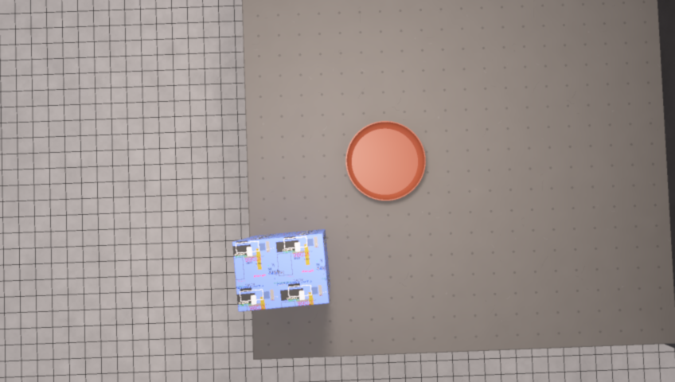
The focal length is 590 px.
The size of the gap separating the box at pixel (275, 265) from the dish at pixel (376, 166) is 9 cm.
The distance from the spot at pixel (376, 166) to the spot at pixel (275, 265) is 31 cm.
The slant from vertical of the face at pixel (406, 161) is 90°.
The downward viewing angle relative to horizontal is 88°.
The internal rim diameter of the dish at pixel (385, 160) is 14 cm.
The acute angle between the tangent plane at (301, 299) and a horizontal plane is 0°.
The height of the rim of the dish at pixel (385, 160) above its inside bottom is 2 cm.
